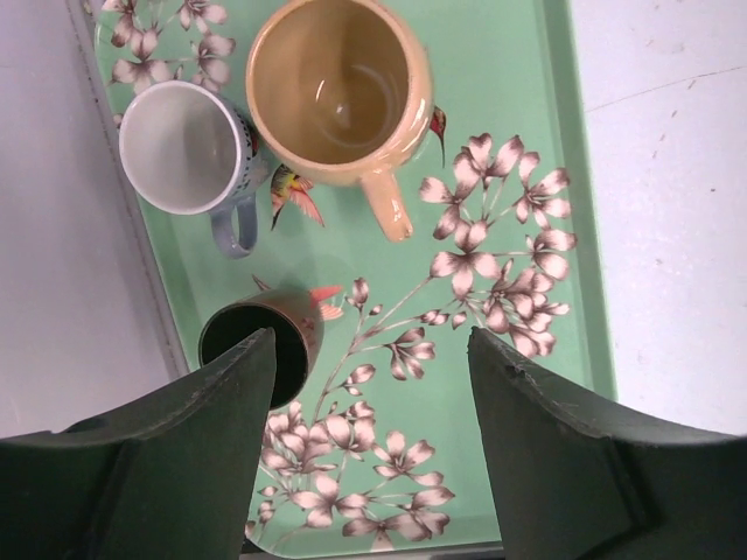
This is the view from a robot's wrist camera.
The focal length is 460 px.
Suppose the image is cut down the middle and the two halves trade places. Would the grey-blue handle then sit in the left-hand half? no
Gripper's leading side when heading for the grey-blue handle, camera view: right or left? left
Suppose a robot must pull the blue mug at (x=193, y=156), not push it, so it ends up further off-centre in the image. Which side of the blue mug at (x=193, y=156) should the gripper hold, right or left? left
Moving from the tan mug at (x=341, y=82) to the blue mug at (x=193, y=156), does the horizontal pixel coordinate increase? no
